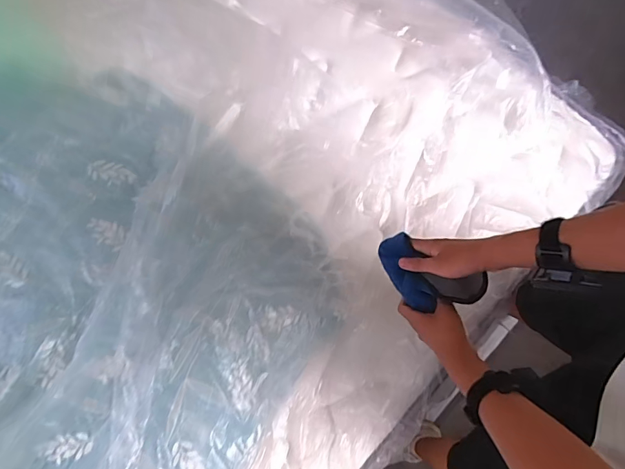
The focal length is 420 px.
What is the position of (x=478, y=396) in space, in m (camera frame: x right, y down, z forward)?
(0.192, 0.187, 0.482)

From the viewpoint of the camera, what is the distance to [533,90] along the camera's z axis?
891 mm

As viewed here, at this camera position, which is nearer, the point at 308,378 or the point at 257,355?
the point at 257,355

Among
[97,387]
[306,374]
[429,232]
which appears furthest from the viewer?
[429,232]

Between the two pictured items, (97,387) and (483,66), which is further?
(483,66)

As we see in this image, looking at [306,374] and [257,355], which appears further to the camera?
[306,374]

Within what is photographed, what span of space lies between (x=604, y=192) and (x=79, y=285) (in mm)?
1041

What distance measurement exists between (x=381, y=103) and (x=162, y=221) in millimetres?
595

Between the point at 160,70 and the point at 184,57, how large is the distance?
0.049 meters

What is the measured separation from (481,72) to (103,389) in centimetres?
95.9

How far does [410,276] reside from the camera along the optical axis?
0.637 metres

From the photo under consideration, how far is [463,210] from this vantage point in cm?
89.3

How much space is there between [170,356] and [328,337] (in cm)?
27.3

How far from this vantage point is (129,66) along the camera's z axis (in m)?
0.653

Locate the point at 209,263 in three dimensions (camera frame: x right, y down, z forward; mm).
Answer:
(-160, 46, 649)

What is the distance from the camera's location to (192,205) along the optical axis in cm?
62.7

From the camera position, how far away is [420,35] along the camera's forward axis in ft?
3.046

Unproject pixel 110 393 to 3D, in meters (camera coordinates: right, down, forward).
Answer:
(-0.311, 0.245, 0.643)

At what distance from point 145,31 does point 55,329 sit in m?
0.476

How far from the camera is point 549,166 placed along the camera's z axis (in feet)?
2.995

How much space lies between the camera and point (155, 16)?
24.31 inches

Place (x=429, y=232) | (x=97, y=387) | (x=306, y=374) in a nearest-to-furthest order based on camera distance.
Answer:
1. (x=97, y=387)
2. (x=306, y=374)
3. (x=429, y=232)

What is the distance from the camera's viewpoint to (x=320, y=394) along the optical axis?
0.816 meters
